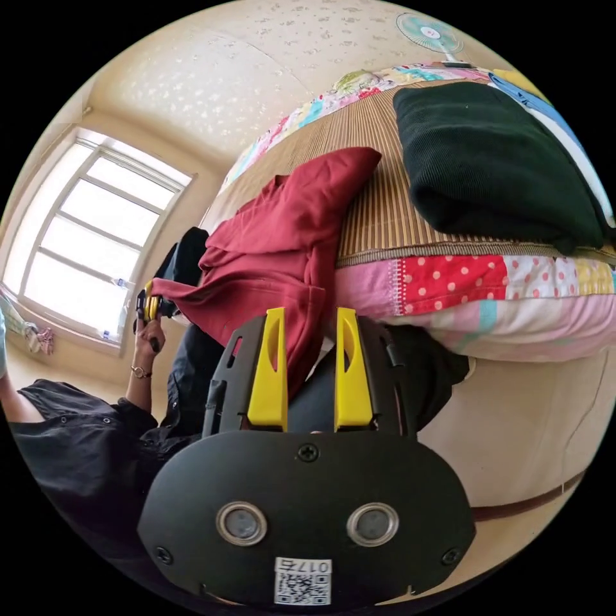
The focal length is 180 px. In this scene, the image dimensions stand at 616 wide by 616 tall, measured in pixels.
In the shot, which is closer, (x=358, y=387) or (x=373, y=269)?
(x=358, y=387)

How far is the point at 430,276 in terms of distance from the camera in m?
0.163

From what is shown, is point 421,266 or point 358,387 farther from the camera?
point 421,266

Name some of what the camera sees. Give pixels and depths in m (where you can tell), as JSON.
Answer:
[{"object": "patchwork quilt", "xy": [462, 282], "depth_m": 0.141}, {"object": "red shirt", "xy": [282, 244]}, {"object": "folded black garment", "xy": [494, 160]}]

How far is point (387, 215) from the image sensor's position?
0.205m

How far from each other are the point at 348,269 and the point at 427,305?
10.7 centimetres

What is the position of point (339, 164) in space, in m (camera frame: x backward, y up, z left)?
(-0.217, 0.226, -0.045)

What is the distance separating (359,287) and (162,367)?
1.991 m

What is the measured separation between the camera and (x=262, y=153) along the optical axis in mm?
812

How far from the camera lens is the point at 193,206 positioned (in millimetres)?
1494

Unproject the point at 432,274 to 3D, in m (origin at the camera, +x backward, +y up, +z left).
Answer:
(-0.161, 0.041, -0.130)

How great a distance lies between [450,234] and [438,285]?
0.062 m

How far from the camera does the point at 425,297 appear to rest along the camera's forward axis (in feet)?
0.545

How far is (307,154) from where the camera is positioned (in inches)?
16.96

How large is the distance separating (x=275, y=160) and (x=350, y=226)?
67.5 centimetres

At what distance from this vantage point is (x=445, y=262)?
0.502 feet

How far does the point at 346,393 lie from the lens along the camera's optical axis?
6.9cm

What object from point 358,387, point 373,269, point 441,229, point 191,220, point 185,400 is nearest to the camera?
point 358,387
